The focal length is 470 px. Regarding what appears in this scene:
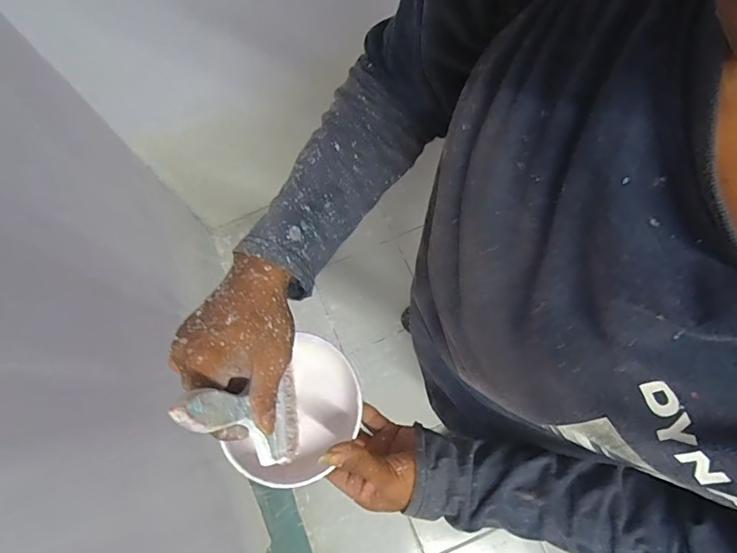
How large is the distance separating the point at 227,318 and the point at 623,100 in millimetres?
284

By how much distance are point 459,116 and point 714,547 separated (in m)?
0.33

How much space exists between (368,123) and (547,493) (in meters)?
0.35

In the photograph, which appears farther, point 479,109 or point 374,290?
point 374,290

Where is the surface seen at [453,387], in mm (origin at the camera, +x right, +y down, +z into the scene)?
(97, 125, 533)

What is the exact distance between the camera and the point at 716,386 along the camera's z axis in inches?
7.48

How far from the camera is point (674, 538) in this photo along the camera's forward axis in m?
0.34

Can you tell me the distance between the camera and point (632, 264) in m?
0.19

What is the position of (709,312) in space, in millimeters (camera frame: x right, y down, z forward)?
(128, 14, 176)

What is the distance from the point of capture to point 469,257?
303 mm

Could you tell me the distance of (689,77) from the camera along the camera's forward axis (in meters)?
0.17

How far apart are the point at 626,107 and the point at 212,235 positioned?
5.192 feet

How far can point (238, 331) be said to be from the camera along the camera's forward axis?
34.8 centimetres

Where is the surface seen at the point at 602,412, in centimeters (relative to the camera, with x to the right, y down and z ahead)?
(11.5, 6.7, 23.1)

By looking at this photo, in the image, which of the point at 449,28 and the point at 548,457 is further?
the point at 548,457

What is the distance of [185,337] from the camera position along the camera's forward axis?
352 mm

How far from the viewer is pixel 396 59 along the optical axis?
375 mm

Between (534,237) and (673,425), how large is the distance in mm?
105

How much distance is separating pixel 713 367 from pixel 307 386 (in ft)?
1.23

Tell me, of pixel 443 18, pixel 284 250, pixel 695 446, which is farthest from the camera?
pixel 284 250

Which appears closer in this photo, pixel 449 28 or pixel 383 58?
pixel 449 28

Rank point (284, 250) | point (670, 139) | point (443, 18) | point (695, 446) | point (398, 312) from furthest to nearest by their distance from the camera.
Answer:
point (398, 312)
point (284, 250)
point (443, 18)
point (695, 446)
point (670, 139)

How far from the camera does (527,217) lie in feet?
0.80
